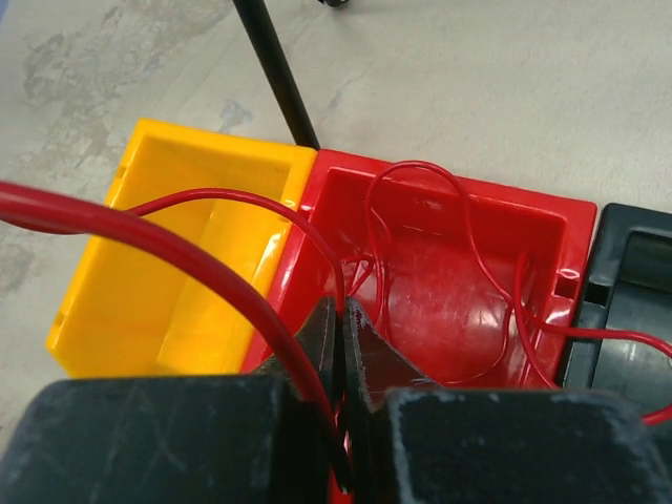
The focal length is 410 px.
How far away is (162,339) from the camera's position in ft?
0.935

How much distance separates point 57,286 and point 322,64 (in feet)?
0.923

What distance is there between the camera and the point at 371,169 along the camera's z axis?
0.183 metres

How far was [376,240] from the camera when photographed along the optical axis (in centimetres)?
23.9

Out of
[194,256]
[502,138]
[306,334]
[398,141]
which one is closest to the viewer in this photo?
[194,256]

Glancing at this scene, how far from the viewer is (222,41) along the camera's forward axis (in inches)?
13.45

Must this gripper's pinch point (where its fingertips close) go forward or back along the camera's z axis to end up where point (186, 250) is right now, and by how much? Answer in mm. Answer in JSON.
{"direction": "back", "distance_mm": 96}

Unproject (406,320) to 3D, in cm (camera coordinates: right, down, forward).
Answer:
(3.6, 3.6, 24.0)

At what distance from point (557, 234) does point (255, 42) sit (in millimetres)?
159

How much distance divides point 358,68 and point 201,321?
0.686 ft

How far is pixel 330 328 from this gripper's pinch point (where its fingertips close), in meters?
0.039

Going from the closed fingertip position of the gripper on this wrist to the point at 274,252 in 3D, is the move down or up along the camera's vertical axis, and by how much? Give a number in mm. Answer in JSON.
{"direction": "up", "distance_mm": 21}

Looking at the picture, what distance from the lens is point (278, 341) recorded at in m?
0.064

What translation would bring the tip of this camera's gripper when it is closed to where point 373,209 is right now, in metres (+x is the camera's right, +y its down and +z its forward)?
(0.016, -0.043, 0.060)

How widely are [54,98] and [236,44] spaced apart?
0.678ft

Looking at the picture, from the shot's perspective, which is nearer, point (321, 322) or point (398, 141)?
point (321, 322)

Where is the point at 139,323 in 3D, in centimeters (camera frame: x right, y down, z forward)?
(-13.2, 4.2, 26.4)

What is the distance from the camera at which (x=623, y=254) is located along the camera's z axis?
0.471 feet

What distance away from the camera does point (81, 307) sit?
0.227 m

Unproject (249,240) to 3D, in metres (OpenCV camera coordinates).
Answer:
(-0.066, -0.012, 0.286)

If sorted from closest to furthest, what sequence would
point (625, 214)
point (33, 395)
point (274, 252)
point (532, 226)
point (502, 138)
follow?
point (625, 214)
point (532, 226)
point (274, 252)
point (502, 138)
point (33, 395)

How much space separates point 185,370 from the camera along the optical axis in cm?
28.0

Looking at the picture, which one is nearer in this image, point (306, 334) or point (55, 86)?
point (306, 334)

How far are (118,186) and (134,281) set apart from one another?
60 millimetres

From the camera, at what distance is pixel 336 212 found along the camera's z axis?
20.2 cm

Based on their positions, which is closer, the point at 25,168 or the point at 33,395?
the point at 33,395

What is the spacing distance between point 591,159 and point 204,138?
21.3 cm
